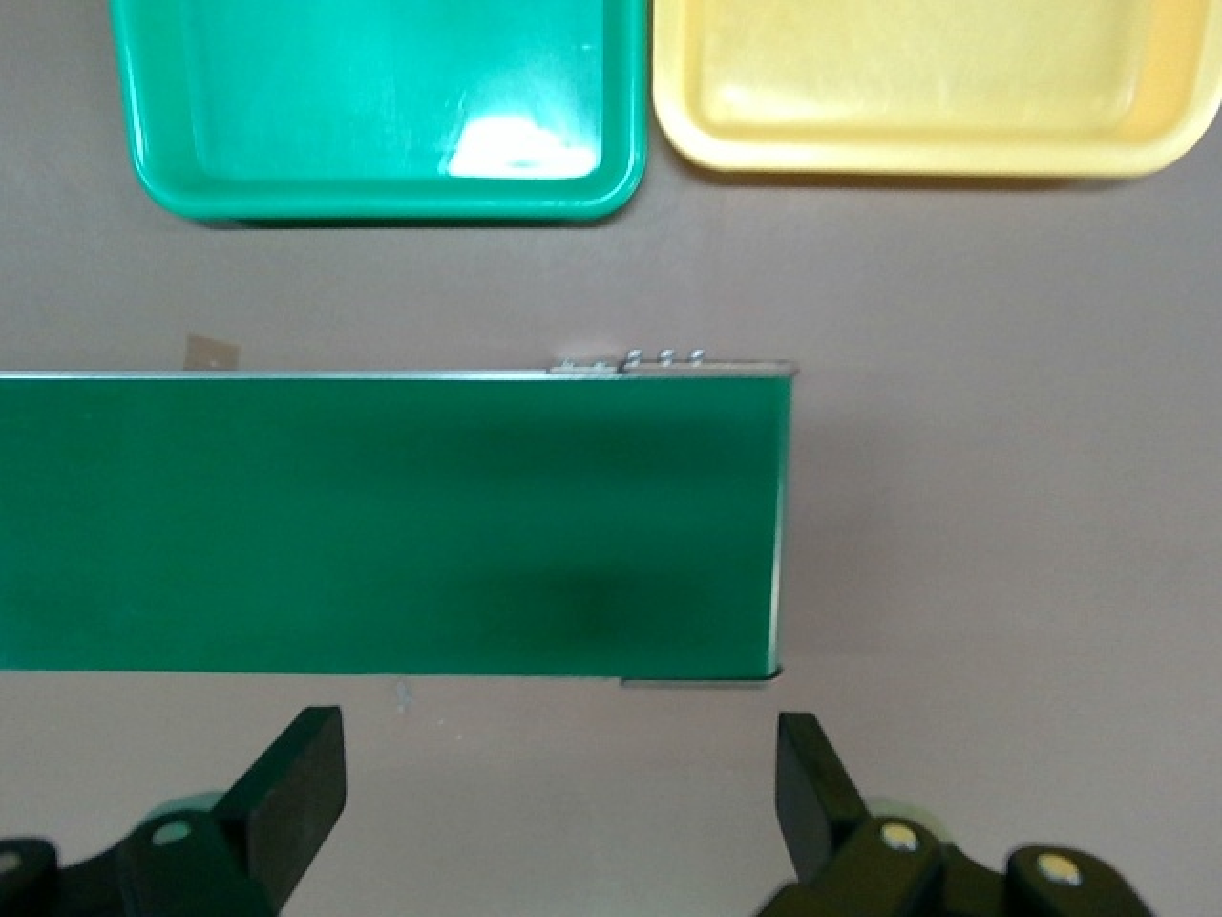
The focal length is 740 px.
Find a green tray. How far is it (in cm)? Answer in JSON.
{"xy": [277, 109], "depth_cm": 37.4}
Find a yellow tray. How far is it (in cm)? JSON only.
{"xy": [892, 86], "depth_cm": 36.5}
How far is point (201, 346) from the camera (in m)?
0.403
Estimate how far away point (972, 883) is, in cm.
10.1
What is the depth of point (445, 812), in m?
0.465
